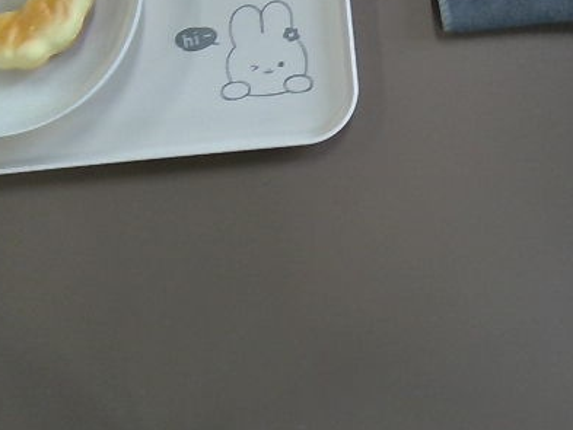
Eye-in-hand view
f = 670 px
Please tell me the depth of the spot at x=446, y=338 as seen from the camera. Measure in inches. About 16.1 inches
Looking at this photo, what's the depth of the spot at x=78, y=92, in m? About 0.441 metres
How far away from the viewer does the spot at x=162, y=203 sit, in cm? About 44.3 centimetres
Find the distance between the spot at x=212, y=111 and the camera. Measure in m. About 0.438 metres
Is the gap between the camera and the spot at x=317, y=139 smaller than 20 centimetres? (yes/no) No
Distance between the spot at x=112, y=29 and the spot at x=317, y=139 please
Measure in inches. About 6.1 inches
